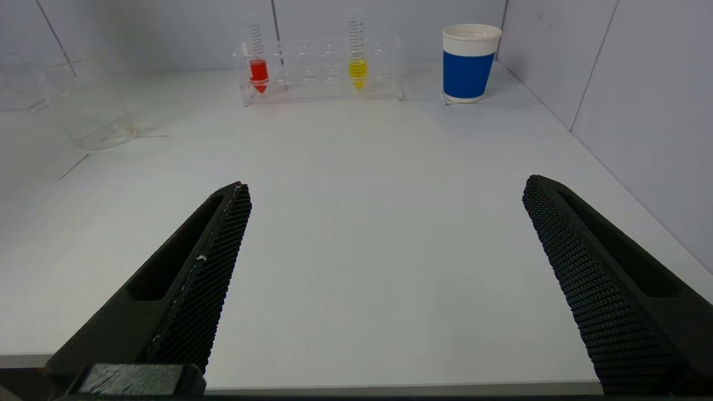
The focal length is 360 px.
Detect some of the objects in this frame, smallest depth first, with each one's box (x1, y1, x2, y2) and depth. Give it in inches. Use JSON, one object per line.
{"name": "clear glass beaker", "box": [33, 51, 136, 151], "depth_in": 16.4}
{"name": "blue white paper cup", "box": [442, 24, 502, 103], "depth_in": 18.2}
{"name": "tube with yellow liquid", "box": [345, 8, 368, 91], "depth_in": 20.4}
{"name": "tube with red liquid", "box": [248, 22, 269, 93], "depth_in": 20.9}
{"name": "clear plastic box", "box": [233, 35, 402, 106], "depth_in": 24.3}

